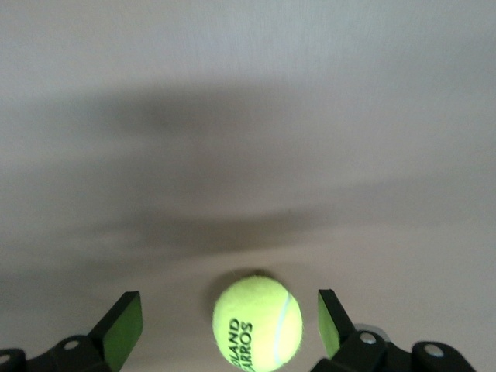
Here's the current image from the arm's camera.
### Fingertips to the tennis ball near (257, 325): how far? A rough figure will do. Reply in plain English.
Straight-line range from the fingertips to the tennis ball near (257, 325): 57 millimetres.

